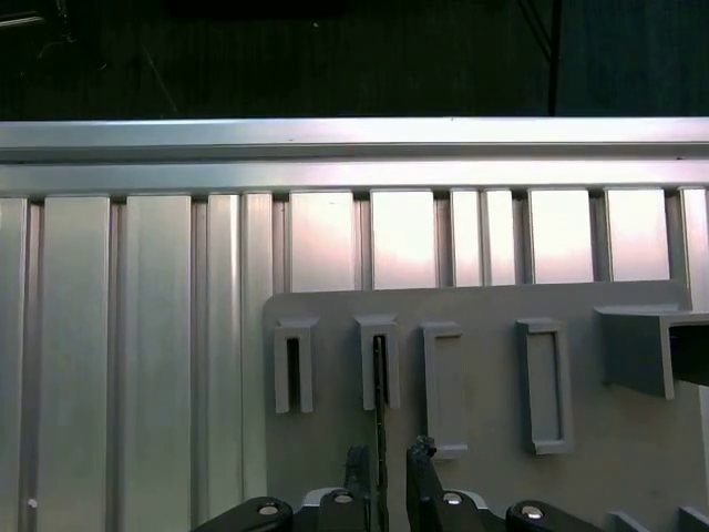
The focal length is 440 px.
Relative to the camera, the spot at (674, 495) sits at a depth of 21 centimeters.
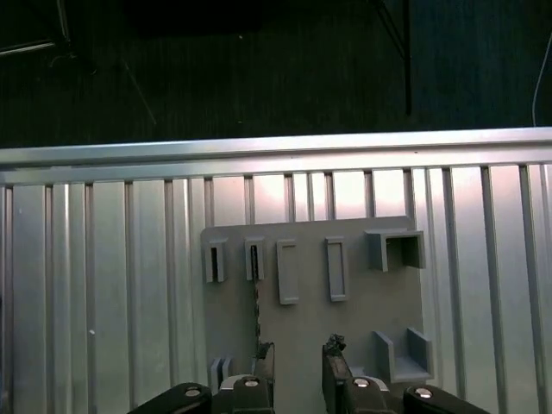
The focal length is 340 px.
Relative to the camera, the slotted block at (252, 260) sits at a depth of 31 centimeters.
